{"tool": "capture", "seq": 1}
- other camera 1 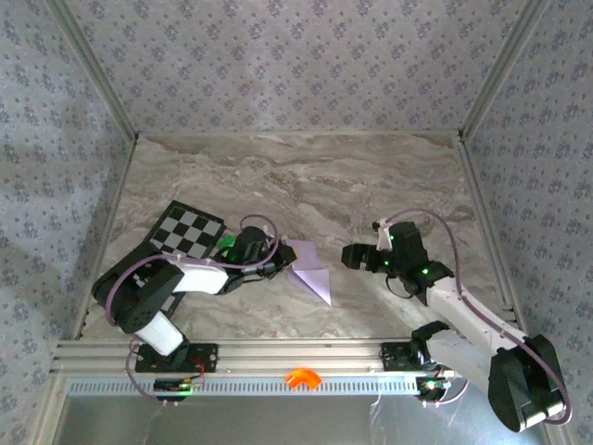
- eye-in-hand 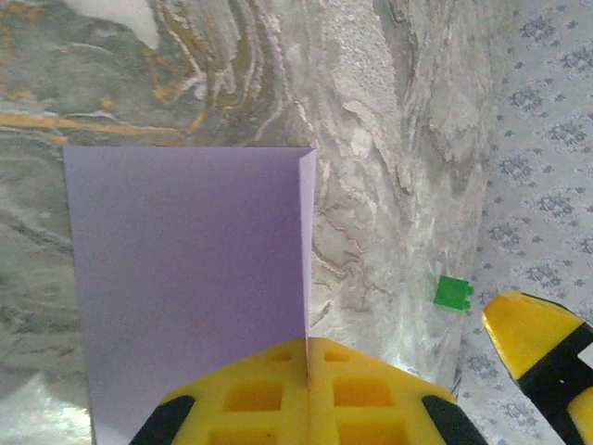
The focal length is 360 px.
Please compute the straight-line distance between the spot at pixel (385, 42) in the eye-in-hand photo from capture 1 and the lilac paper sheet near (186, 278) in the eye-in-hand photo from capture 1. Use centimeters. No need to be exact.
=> 18 cm
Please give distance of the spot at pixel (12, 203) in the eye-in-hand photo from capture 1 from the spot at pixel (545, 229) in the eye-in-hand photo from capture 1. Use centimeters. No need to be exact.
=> 68 cm
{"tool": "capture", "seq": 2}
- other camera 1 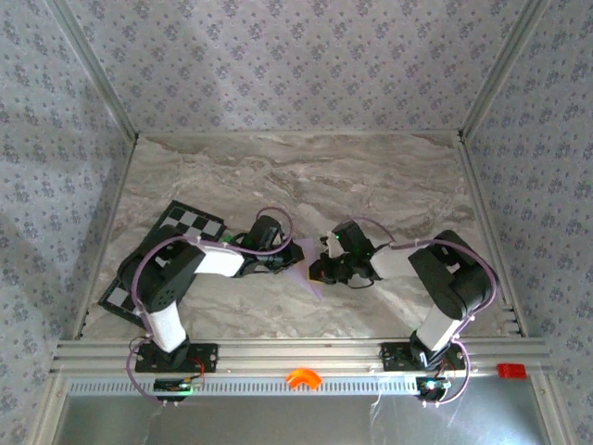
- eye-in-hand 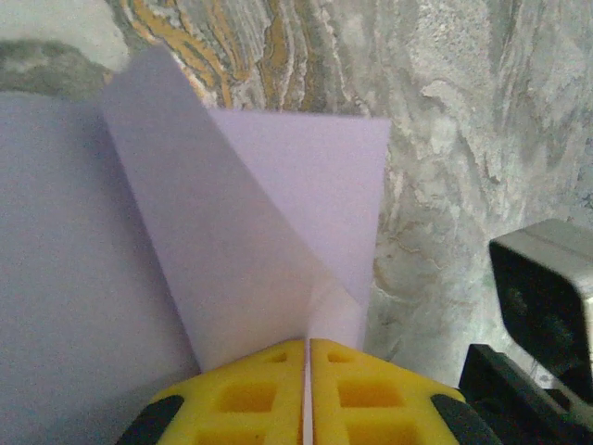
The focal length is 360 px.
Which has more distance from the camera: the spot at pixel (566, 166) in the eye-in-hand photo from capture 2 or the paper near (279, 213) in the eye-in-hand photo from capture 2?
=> the spot at pixel (566, 166) in the eye-in-hand photo from capture 2
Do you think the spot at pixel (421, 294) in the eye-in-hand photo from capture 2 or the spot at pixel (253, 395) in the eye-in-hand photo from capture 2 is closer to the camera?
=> the spot at pixel (253, 395) in the eye-in-hand photo from capture 2
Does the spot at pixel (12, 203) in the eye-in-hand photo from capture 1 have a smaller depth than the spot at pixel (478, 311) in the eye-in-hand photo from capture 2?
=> yep
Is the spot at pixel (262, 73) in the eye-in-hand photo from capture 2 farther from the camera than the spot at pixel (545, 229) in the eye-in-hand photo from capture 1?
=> nope
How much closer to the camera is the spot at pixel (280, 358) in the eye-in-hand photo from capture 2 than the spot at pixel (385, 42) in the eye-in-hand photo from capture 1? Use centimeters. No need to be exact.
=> 12 cm
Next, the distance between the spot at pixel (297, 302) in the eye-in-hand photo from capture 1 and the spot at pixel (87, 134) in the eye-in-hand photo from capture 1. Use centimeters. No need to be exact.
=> 6 cm
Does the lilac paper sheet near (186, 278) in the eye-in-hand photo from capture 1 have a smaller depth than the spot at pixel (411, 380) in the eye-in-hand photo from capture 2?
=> nope
